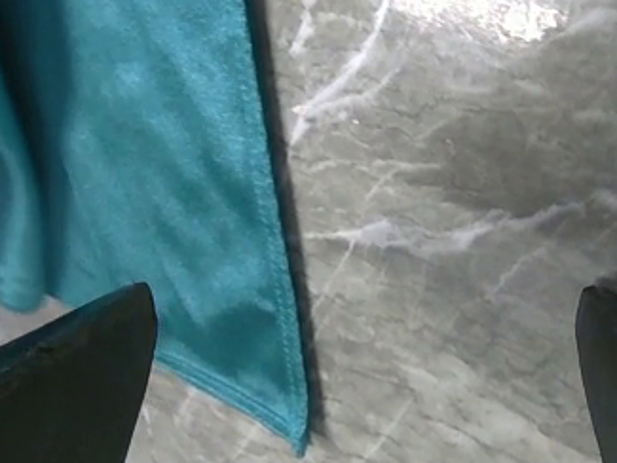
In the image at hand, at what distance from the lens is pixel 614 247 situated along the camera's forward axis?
13.6 cm

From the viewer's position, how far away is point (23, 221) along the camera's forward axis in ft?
1.02

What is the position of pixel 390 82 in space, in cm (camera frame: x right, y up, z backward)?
(1.7, 3.1, -15.6)

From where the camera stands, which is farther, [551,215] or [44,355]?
[551,215]

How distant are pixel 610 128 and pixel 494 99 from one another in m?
0.02

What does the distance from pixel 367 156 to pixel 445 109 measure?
2.7cm

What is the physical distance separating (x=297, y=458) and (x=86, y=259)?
11.4 cm

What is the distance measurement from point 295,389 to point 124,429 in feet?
0.33

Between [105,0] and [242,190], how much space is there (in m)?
0.07

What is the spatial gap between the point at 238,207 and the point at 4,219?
0.501 feet

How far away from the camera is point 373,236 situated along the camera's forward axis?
18.2 cm

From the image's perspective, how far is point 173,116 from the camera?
213 mm

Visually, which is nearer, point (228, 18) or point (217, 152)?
point (228, 18)

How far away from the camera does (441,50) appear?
14.3 centimetres

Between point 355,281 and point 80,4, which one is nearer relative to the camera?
point 355,281

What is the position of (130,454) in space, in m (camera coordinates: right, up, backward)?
(-0.087, -0.110, -0.381)

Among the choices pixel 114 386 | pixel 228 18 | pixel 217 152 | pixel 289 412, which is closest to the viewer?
pixel 114 386

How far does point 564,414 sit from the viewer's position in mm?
165

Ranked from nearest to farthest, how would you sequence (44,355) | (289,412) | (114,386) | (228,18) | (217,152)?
1. (44,355)
2. (114,386)
3. (228,18)
4. (217,152)
5. (289,412)

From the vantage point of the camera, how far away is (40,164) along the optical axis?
28.6 centimetres

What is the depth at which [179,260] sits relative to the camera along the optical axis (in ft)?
0.82

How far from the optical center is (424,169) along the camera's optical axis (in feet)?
0.53

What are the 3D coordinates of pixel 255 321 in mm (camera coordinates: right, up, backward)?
(-16, -27, -231)
